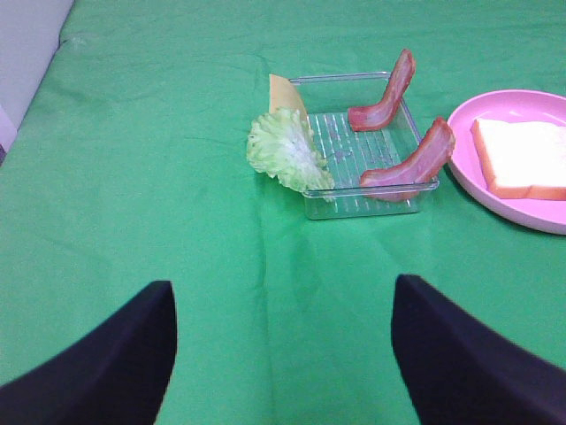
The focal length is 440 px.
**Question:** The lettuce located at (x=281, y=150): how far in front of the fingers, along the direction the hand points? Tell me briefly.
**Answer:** Estimated 32.2 centimeters.

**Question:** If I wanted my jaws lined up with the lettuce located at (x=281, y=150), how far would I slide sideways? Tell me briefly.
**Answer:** Close to 0.5 centimeters to the right.

